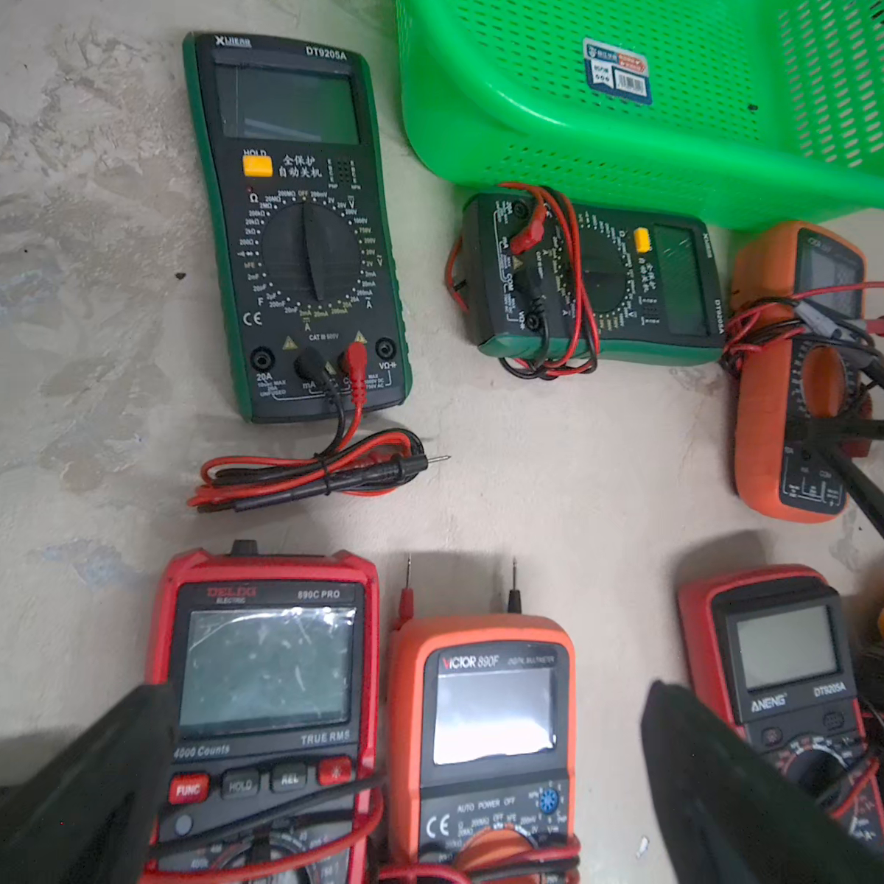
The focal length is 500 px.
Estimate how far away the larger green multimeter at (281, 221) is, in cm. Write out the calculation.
Actual size ≈ 7.8 cm
Edge pixels: (213, 232), (383, 206)
Size in pixels = √((383 - 213)² + (232 - 206)²) = 172 px
Distance = focal length · actual size / size in pixels = 500 · 7.8 / 172 = 22.7 cm
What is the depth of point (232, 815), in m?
0.16
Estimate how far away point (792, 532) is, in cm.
33.4
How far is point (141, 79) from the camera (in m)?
0.23
